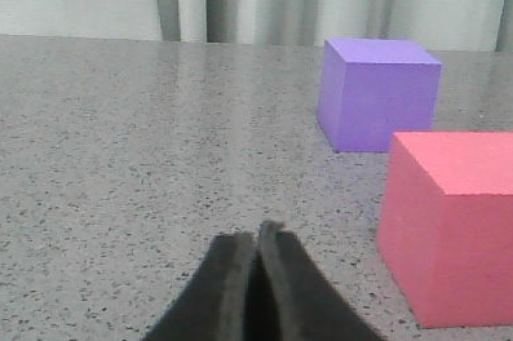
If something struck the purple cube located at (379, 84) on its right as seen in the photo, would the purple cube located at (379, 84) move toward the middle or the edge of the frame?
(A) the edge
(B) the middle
B
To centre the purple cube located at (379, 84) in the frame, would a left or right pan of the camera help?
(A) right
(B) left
A
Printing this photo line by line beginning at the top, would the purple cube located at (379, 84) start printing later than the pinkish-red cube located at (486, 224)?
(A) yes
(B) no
B
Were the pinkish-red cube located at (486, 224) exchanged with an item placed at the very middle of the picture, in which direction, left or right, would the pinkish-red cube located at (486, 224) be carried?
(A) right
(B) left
B
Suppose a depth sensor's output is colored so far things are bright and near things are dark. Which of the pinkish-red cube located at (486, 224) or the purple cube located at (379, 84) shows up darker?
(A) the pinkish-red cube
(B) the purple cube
A
